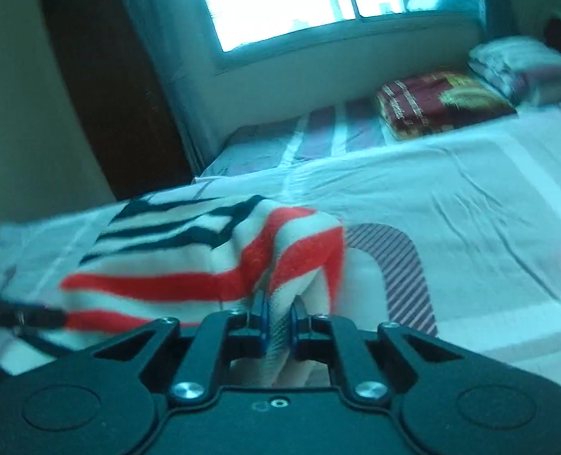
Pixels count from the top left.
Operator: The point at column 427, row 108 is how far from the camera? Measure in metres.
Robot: 0.96 m
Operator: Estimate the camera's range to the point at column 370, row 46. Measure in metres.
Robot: 1.45 m
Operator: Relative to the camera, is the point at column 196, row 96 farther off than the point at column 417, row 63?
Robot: yes
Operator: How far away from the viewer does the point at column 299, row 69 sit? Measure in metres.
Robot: 1.59 m
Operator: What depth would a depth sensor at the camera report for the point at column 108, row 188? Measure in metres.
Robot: 2.21 m
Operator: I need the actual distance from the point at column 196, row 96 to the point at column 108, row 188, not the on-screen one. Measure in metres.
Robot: 1.12 m
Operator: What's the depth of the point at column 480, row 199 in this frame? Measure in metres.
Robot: 0.19 m
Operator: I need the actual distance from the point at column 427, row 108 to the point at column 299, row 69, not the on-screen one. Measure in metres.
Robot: 0.88 m
